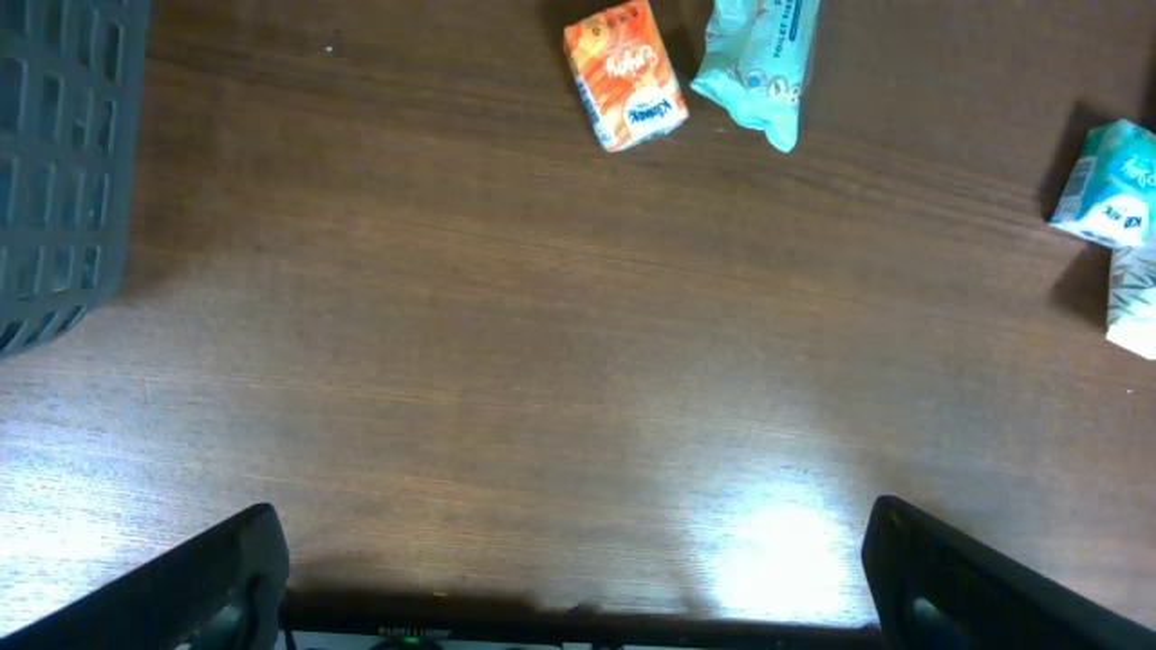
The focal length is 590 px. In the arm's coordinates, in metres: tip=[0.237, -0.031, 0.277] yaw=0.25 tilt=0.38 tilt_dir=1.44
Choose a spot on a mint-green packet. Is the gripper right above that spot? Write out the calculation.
Mint-green packet: pixel (761, 29)
Going straight down, the gripper lands at: (512, 333)
Gap right in the image ~ 0.141 m
Gap up in the image ~ 0.181 m
Image right, in the arm's axes = (cos(yaw), sin(yaw)) = (cos(0.25), sin(0.25)) = (0.969, 0.247)
Image up, in the arm's axes = (-sin(yaw), cos(yaw)) = (-0.247, 0.969)
Move = gap right * image right + gap up * image up = 0.141 * (0.969, 0.247) + 0.181 * (-0.247, 0.969) = (0.092, 0.210) m
Goal = tip + move = (0.237, -0.031) + (0.092, 0.210) = (0.329, 0.179) m
Distance to move = sqrt(0.092**2 + 0.210**2) = 0.229 m
Lined up (within 0.02 m)? 0.229 >= 0.02, so no
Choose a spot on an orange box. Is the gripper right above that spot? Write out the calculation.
Orange box: pixel (616, 53)
Going straight down, the gripper lands at: (512, 333)
Gap right in the image ~ 0.061 m
Gap up in the image ~ 0.168 m
Image right, in the arm's axes = (cos(yaw), sin(yaw)) = (cos(0.25), sin(0.25)) = (0.969, 0.247)
Image up, in the arm's axes = (-sin(yaw), cos(yaw)) = (-0.247, 0.969)
Move = gap right * image right + gap up * image up = 0.061 * (0.969, 0.247) + 0.168 * (-0.247, 0.969) = (0.018, 0.178) m
Goal = tip + move = (0.237, -0.031) + (0.018, 0.178) = (0.255, 0.147) m
Distance to move = sqrt(0.018**2 + 0.178**2) = 0.179 m
Lined up (within 0.02 m)? 0.179 >= 0.02, so no
